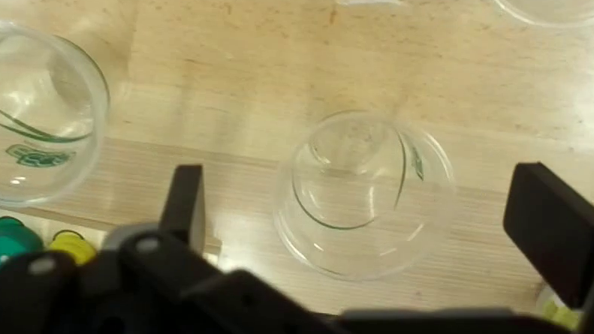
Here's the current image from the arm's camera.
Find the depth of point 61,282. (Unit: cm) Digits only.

9.7

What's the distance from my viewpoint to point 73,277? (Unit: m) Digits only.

0.100

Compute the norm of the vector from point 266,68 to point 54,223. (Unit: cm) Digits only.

19.3

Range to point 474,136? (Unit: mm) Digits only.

388

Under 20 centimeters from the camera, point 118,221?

No.

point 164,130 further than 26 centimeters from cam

Yes.

